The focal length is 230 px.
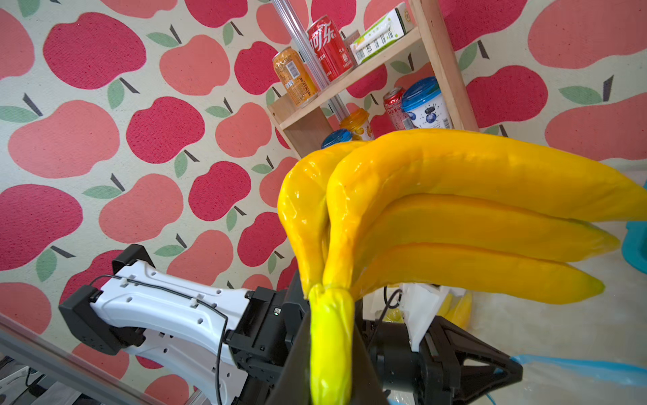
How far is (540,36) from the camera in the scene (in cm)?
45.0

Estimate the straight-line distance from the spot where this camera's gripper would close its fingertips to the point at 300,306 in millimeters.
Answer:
102

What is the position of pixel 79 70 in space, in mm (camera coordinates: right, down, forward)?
(-568, -268, 521)

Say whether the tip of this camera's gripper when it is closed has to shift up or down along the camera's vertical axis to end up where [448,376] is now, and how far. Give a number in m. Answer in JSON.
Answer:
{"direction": "down", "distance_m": 0.092}

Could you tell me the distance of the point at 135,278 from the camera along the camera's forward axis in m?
0.262

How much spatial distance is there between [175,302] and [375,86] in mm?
779

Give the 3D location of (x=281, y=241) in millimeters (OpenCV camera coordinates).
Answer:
(-157, 156, 820)

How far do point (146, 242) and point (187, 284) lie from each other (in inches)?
18.41

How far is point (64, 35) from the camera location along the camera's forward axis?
505 millimetres

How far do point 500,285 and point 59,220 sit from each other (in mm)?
809

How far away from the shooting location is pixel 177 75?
62.6cm

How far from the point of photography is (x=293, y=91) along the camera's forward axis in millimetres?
531

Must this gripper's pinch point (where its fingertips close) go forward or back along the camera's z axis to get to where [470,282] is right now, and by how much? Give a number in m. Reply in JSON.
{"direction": "forward", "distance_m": 0.031}

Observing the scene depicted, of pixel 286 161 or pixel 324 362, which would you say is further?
pixel 286 161

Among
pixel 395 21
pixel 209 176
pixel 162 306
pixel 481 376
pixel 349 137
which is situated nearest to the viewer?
pixel 481 376

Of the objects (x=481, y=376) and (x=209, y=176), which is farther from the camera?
(x=209, y=176)

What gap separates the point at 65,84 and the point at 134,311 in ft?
1.915

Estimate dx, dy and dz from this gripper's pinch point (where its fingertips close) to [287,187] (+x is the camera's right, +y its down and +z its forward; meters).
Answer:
(-0.017, -0.054, 0.006)

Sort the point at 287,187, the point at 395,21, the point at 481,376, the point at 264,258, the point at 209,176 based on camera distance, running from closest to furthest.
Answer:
the point at 287,187
the point at 481,376
the point at 395,21
the point at 209,176
the point at 264,258

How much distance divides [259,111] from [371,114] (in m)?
0.409

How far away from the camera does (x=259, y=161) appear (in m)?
0.766

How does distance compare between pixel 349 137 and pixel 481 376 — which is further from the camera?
pixel 349 137

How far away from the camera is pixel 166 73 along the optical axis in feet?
2.009

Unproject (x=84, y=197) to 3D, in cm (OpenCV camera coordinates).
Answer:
(-57.3, 0.6, 53.8)

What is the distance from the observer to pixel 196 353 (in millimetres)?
340

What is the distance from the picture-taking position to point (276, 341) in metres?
0.220

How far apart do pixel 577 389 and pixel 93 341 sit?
59.5 cm
